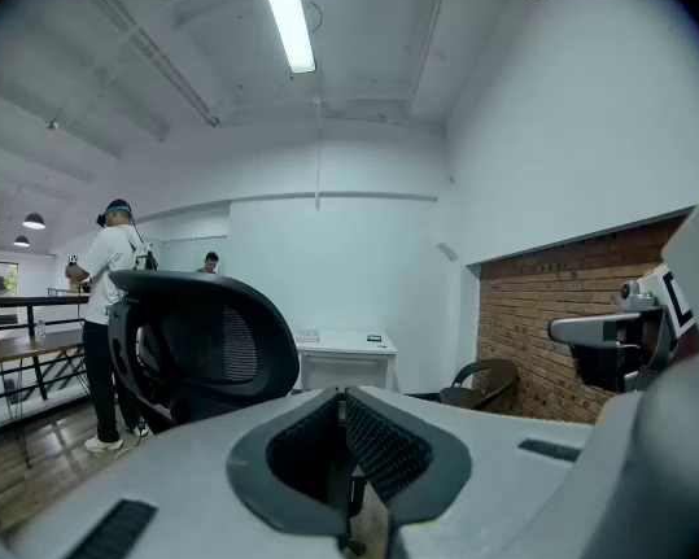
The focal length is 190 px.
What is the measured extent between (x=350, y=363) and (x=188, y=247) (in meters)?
4.841

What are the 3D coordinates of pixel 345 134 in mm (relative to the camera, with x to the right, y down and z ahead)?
(-26, -1684, 2001)

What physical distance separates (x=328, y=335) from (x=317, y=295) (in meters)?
0.460

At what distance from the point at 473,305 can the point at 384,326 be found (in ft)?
3.028

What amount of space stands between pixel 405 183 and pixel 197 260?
471.1cm

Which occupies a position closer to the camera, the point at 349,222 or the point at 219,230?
the point at 349,222

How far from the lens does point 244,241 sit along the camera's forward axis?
1966mm

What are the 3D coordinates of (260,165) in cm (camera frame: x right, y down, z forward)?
(-101.7, -134.5, 198.8)

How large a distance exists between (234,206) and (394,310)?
2.123m

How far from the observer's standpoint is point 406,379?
186.8cm

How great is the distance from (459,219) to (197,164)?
10.803ft

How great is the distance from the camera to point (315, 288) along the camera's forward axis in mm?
1930

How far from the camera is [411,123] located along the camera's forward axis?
79.00 inches

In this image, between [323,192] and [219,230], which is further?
[219,230]

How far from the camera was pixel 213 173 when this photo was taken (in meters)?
1.992

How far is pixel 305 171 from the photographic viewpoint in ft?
6.466

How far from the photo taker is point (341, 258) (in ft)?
6.392

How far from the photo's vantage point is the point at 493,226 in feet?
4.491

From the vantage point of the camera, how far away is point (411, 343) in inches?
74.52

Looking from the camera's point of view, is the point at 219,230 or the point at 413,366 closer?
the point at 413,366

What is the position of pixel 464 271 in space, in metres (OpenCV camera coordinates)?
(1.141, -0.087, 1.803)
